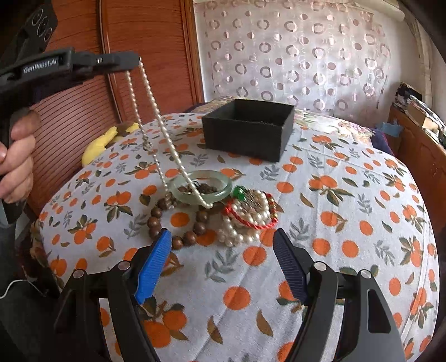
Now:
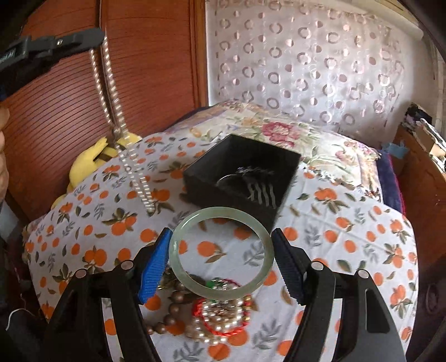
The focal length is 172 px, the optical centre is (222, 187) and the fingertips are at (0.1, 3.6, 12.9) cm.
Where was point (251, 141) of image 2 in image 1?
[252, 102]
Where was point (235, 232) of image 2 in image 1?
[250, 161]
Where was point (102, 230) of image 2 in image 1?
[125, 179]
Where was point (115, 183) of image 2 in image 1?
[134, 148]
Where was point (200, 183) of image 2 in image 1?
[217, 121]
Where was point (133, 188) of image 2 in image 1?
[153, 147]
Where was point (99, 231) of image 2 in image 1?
[122, 180]
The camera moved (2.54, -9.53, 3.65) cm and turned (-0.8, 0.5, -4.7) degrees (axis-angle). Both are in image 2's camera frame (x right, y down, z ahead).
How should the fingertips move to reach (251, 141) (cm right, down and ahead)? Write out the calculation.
In image 1: (252, 102)
Lens distortion: too large to triangulate
Estimated depth ≈ 27.2 cm
Right of the camera ≈ 4.8 cm
Down from the camera ≈ -7.6 cm
From the fingertips = (right, down, depth) - fingertips = (4.8, -7.6, 27.2) - (0.1, 3.6, 12.9) = (4.7, -11.2, 14.3) cm
Between the fingers? no
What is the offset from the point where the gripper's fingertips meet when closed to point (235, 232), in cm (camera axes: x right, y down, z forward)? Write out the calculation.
In image 1: (250, 161)
Lens distortion: small
Without the rotation = (250, 161) rotated by (0.8, -0.5, 4.7) degrees = (251, 161)
Parallax in y = 161 - 232 = -71 px
Pixels from centre = 161 - 187 = -26 px
Depth = (focal length × move down - pixels from centre × move ahead) / parallax = (172 × (-9.53) - (-26) × 3.65) / (-71) = (-1639.16 - (-94.9)) / (-71) = -1544.26 / (-71) = 21.8 cm
Right of the camera ≈ 1.8 cm
Down from the camera ≈ 5.8 cm
From the fingertips = (right, down, depth) - fingertips = (1.8, 5.8, 21.8) - (0.1, 3.6, 12.9) = (1.7, 2.2, 8.9) cm
Between the fingers? no
